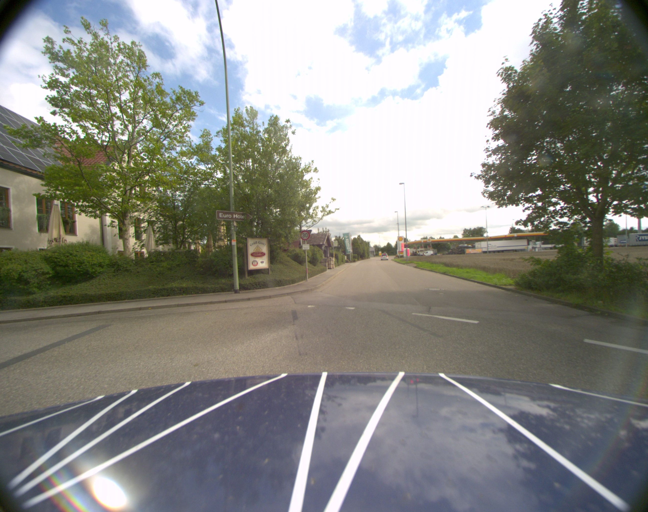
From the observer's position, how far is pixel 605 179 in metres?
7.02

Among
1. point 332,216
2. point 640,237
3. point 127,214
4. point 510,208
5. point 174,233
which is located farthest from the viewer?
point 640,237

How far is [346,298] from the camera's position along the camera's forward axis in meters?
9.27

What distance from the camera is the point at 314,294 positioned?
10.1m

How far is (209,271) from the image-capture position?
9.85m

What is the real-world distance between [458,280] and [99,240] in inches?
1091

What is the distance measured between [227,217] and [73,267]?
5.15 m

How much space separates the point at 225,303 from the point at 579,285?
1087cm

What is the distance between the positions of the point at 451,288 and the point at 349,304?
6.16 metres

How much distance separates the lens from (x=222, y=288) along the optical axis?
29.6 ft

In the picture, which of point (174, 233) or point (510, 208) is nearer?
point (510, 208)

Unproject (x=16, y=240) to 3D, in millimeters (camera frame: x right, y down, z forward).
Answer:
(-18170, -1054, 13408)

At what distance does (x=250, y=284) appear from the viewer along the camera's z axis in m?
9.57

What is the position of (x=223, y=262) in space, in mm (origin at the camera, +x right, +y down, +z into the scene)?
(-4074, 167, 9148)

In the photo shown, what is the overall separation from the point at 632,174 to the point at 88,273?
18.3 metres

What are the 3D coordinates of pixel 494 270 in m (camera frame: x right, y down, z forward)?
(10.50, 0.75, 14.13)

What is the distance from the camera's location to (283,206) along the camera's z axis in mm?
10391

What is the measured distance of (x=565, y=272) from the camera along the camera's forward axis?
7293 mm

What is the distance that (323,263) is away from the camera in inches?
830

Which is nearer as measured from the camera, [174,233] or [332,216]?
[174,233]

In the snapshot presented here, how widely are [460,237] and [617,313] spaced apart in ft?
272

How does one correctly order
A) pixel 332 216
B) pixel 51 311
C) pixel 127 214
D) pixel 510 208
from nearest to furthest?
pixel 51 311
pixel 510 208
pixel 127 214
pixel 332 216
